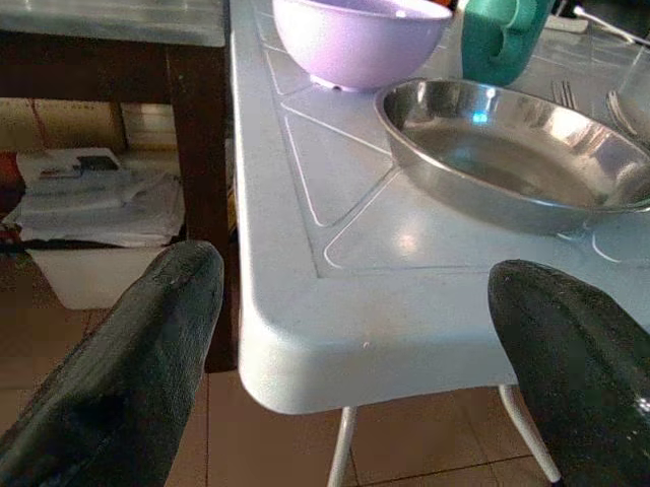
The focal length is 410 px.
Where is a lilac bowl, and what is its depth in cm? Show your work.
Location: (355, 45)
Opposite edges: (284, 45), (436, 45)
Size in pixels = 436 − 284 = 152 px
Actual size ≈ 11.3 cm
Distance = focal length × actual size / size in pixels = 410 × 11.3 / 152 = 30.5 cm
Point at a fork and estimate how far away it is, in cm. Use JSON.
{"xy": [561, 88], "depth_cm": 43.0}
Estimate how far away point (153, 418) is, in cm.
6.6
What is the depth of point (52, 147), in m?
0.923
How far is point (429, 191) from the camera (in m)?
0.220
